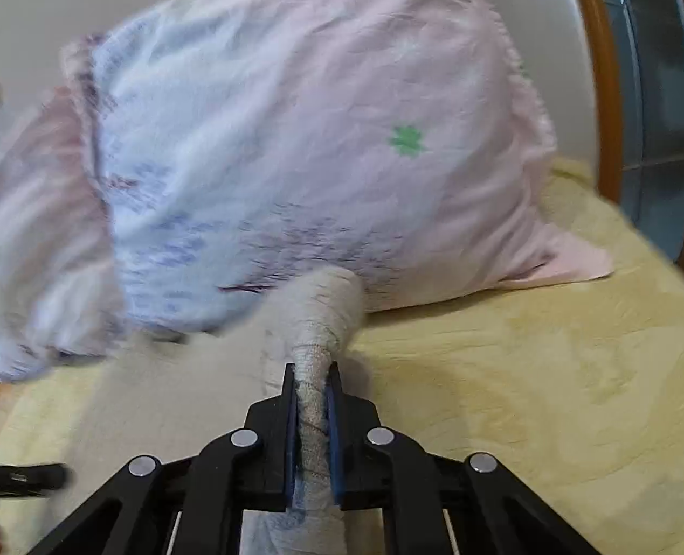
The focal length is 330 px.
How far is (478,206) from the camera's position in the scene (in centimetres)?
21.9

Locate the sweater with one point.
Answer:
(324, 327)

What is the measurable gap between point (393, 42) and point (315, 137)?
0.093 metres

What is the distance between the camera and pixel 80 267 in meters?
0.304

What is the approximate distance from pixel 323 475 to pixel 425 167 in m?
0.186

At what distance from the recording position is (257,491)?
59mm

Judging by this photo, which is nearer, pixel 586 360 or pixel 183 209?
pixel 586 360

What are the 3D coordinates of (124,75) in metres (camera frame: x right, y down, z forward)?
(-0.217, -0.213, 0.241)

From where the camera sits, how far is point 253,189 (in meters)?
0.220

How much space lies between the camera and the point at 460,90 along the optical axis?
0.198 meters

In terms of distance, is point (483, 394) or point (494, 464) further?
point (483, 394)

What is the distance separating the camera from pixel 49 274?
29.5cm

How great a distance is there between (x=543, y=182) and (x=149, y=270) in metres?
0.381

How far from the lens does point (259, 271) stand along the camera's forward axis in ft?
0.789

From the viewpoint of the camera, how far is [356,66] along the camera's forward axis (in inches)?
7.66

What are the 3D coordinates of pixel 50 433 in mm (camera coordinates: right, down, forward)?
(-331, 179, 239)

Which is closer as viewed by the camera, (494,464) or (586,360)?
(494,464)

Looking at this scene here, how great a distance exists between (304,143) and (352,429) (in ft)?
0.603
